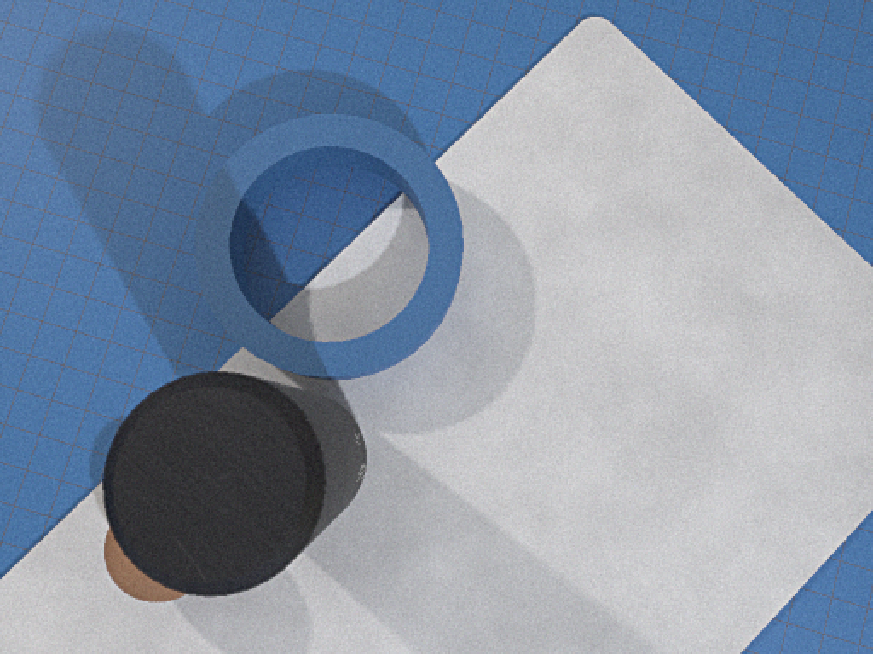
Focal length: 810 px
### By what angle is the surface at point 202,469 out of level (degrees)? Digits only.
0

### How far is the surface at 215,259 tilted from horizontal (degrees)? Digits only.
0

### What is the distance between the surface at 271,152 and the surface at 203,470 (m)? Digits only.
0.16

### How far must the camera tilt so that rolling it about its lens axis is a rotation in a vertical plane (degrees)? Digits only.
83

